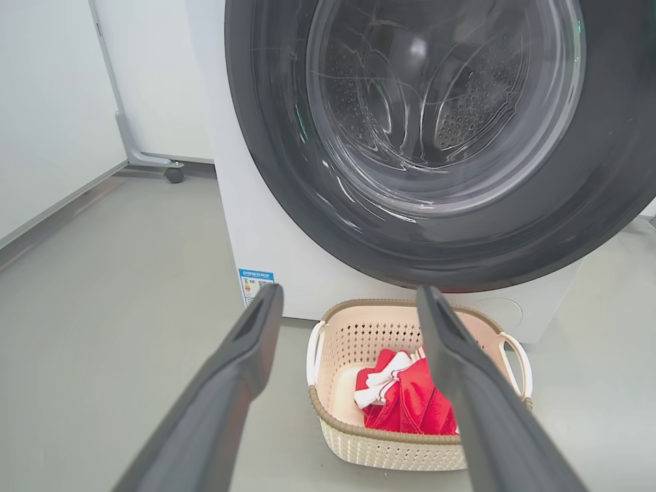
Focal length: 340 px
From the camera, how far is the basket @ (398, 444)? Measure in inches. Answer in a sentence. The basket @ (398, 444) is at a depth of 14.1 in.
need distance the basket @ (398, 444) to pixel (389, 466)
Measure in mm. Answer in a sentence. distance from the basket @ (398, 444) to pixel (389, 466) is roughly 73 mm
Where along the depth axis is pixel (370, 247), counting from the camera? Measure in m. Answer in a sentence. The camera is separated from pixel (370, 247) by 0.478 m.
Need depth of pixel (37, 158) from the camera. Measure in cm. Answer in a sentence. In this image, the depth of pixel (37, 158) is roughly 84.7 cm.
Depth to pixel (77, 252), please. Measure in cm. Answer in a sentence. The range from the camera to pixel (77, 252) is 87.1 cm.
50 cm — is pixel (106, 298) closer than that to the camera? No
